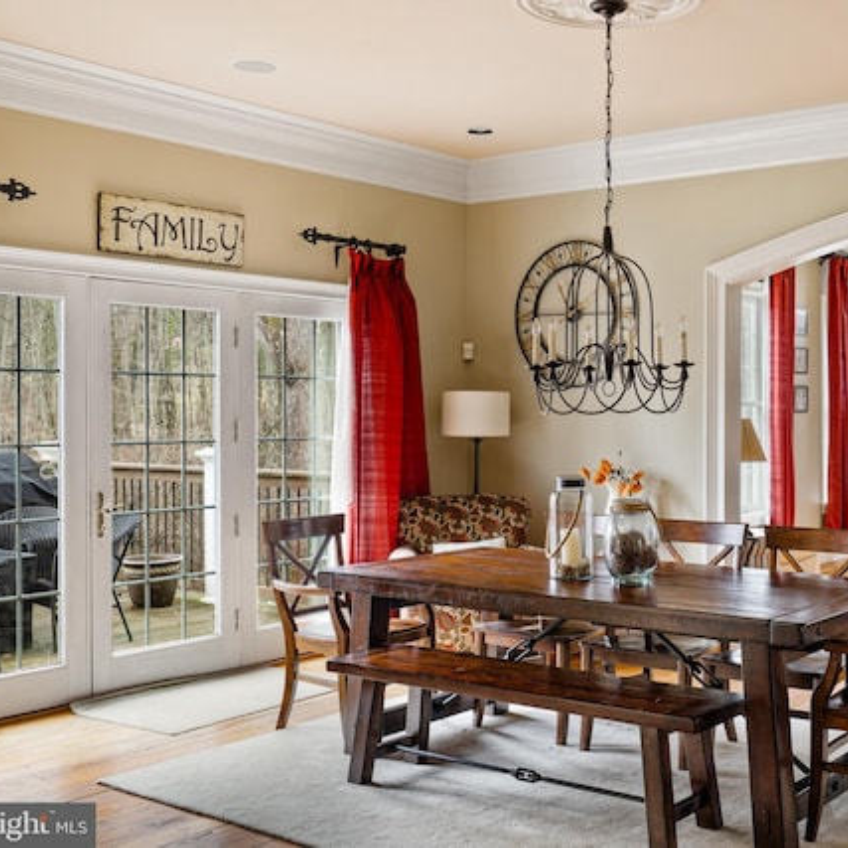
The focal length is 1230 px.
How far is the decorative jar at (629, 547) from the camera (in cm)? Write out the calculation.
Endpoints: (632, 497), (632, 586)
Physical size ≈ 29.7 cm
Apparent size = 586 - 497 = 89 px
Distance = focal length · physical size / apparent size = 1230 · 29.7 / 89 = 410.5 cm
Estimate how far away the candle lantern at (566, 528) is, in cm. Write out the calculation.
Endpoints: (569, 475), (569, 581)
Physical size ≈ 36.6 cm
Apparent size = 581 - 475 = 106 px
Distance = focal length · physical size / apparent size = 1230 · 36.6 / 106 = 424.7 cm
